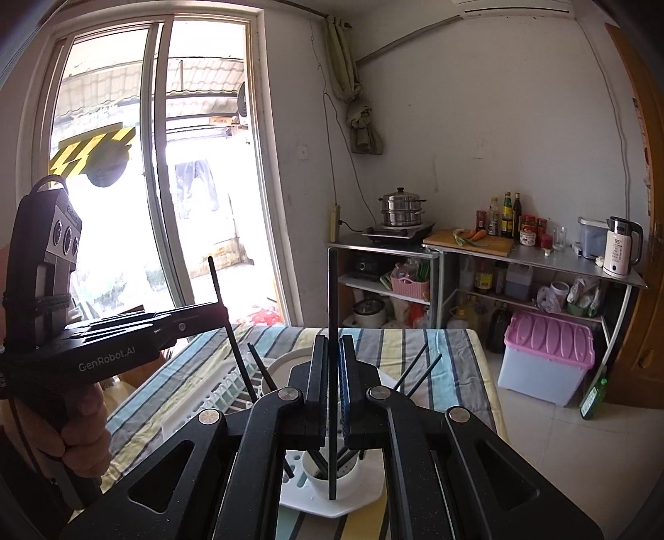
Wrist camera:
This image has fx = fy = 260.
Need the farther of the spot at pixel (245,262) and the spot at pixel (199,163) from the camera. -> the spot at pixel (245,262)
Please compare the spot at pixel (311,455) and the spot at pixel (150,204) and say which is nearer to the camera. -> the spot at pixel (311,455)
distance from camera to the spot at pixel (450,140)? -> 129.6 centimeters
What is the depth value of the spot at pixel (115,303)? -> 94.1 centimeters
